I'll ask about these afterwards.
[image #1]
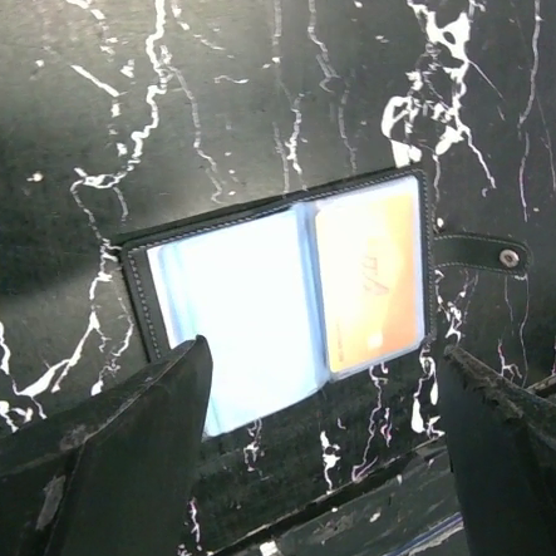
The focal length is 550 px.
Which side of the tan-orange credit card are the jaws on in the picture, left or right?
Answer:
left
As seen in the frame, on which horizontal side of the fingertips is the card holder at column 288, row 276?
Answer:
left
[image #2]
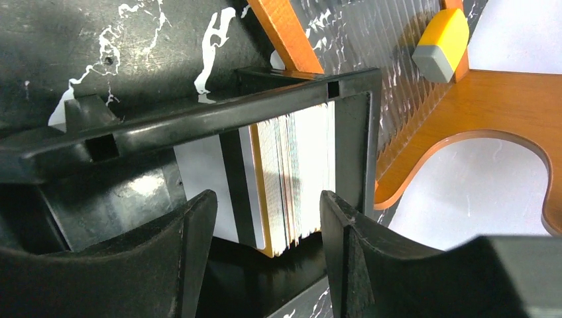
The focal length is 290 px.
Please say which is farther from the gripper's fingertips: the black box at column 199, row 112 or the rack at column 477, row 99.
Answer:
the rack
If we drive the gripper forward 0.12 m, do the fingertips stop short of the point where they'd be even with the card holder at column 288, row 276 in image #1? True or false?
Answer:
false
